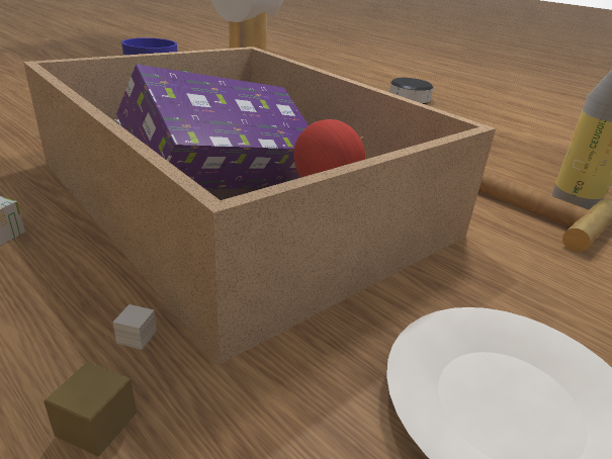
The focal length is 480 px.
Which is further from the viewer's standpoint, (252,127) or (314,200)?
(252,127)

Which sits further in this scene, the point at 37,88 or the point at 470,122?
the point at 37,88

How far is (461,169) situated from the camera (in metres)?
0.432

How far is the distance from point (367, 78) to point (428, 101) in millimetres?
212

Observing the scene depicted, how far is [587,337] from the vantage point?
378 mm

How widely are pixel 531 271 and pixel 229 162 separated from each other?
12.28 inches

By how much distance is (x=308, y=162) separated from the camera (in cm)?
41.4

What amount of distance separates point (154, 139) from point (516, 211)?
0.414m

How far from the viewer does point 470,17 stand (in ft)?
8.067

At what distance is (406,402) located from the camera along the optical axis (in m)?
0.294

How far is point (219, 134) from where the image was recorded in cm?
44.6

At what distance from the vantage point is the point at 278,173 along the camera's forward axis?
1.736 feet

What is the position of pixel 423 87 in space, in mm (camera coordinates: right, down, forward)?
(228, -277, 915)

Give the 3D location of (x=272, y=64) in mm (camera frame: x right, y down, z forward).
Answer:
(-46, -229, 656)

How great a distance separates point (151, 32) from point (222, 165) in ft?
3.661

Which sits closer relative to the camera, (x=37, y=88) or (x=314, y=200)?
(x=314, y=200)

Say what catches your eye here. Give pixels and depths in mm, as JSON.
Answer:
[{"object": "plate", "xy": [517, 401], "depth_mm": 313}, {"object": "can", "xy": [412, 89], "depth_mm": 911}, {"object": "block", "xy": [135, 327], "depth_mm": 328}]

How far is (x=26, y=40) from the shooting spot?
3.836 ft
